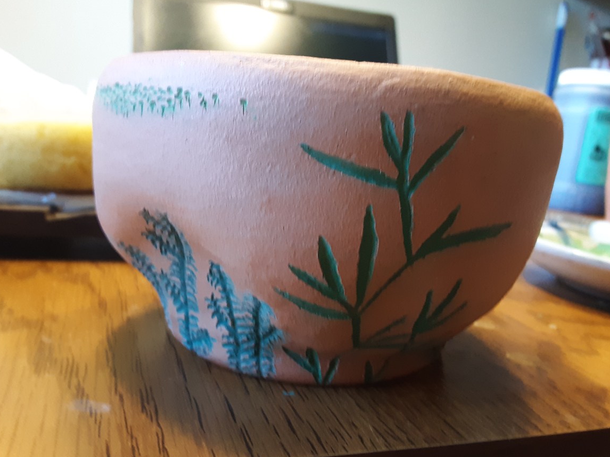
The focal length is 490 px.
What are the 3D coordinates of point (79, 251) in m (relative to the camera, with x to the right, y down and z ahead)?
(-0.15, 0.02, 0.33)

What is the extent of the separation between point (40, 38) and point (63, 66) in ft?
0.11

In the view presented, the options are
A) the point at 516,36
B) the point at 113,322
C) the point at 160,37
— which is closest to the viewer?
the point at 113,322

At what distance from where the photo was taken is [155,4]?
45 centimetres

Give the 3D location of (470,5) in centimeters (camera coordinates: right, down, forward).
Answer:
(24, -32, 70)

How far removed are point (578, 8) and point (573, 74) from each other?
0.26m

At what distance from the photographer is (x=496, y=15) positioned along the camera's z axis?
28.5 inches

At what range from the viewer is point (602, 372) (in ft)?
0.66

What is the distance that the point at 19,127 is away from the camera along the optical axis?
0.94 feet

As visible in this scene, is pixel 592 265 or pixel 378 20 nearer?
pixel 592 265

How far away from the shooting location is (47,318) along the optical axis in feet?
0.68

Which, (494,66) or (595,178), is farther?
(494,66)

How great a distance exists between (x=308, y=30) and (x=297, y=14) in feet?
0.07

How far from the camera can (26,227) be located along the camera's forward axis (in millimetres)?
303

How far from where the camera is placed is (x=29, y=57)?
533 millimetres

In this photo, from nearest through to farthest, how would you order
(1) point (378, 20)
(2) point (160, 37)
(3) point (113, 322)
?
1. (3) point (113, 322)
2. (2) point (160, 37)
3. (1) point (378, 20)

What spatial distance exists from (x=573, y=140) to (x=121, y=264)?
559mm

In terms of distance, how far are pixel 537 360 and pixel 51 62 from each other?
563mm

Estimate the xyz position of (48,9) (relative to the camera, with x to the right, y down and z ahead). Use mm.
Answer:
(-278, -238, 532)

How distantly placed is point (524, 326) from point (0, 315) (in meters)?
0.24

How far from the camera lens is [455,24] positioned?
70 centimetres

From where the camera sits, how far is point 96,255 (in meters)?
0.32
